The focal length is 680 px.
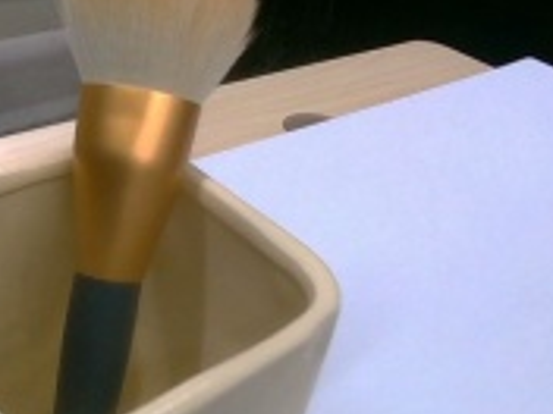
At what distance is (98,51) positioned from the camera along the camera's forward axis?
15.2 centimetres

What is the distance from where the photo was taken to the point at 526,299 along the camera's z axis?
1.120 ft

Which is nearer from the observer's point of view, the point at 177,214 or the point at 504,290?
the point at 177,214

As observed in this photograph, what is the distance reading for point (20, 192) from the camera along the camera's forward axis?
0.528 feet

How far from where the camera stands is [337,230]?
14.13 inches

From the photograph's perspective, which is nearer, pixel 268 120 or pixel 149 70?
pixel 149 70

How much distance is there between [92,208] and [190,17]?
0.049m

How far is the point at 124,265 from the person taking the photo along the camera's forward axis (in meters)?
0.158

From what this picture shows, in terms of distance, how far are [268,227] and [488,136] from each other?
1.178 ft

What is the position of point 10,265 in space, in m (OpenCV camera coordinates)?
(-0.068, 0.015, 0.168)

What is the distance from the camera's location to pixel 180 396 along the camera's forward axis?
0.114 metres

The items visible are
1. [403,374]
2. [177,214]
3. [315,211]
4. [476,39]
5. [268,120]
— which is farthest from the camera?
[476,39]

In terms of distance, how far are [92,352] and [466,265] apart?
24.0cm

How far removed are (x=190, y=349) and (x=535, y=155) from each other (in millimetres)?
349

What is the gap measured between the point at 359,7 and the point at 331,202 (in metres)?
1.149

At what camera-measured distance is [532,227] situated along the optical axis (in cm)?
39.9

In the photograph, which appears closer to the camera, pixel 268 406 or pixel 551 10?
pixel 268 406

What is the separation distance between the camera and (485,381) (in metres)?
0.290

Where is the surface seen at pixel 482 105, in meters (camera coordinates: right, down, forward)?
(0.149, -0.075, 0.528)

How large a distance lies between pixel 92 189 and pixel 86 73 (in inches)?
1.09

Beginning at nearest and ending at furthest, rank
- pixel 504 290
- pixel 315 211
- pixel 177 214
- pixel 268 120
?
pixel 177 214
pixel 504 290
pixel 315 211
pixel 268 120

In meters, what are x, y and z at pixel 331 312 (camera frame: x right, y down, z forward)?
(0.011, 0.021, 0.141)

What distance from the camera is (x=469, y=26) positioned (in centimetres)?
124.4
